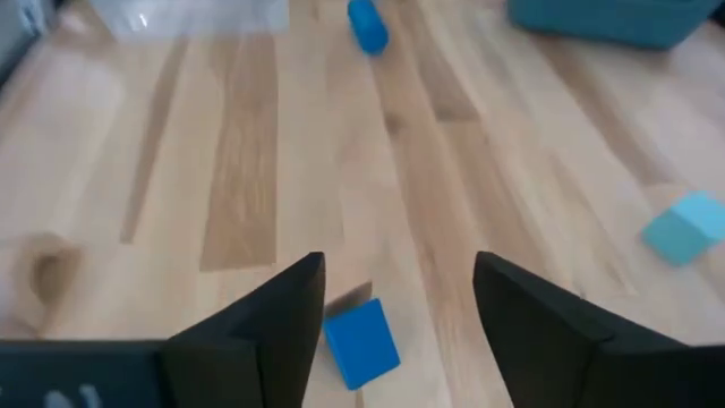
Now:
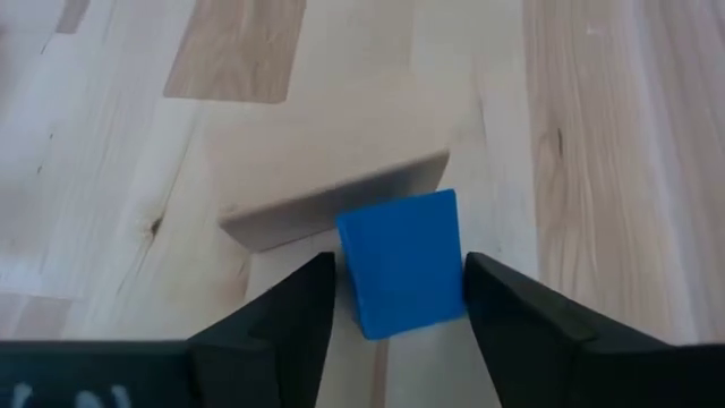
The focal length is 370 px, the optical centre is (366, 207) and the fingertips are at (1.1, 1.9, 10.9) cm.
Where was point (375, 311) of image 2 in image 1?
[351, 372]
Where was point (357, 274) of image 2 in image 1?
[337, 351]
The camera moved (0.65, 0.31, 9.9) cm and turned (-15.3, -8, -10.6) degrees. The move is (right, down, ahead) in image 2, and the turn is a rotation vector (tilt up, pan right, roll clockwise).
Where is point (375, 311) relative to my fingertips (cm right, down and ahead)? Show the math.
Same point in image 1: (351, 372)
Lens distortion: small
Without the rotation = (351, 372) rotated by (15.3, 8, 10.6) degrees = (383, 264)
Disparity in y = 264 - 311 = -47 px
Pixels from centre = 264 - 207 = 57 px
Depth = (focal length × move down - pixels from centre × move ahead) / disparity = (370 × 0.31 - 57 × 9.9) / (-47) = (114.7 - 564.3) / (-47) = -449.6 / (-47) = 9.6 cm
Right of the camera = (x - centre x) × depth / focal length = (375 - 366) × 9.6 / 370 = 0.2 cm
Down from the camera = (y - centre y) × depth / focal length = (311 - 207) × 9.6 / 370 = 2.7 cm
From the fingertips = (right, down, depth) - fingertips = (0.2, 2.7, 9.6) - (1.1, 1.9, 10.9) = (-0.9, 0.8, -1.3) cm
Would closing now pinch that exact spot? yes
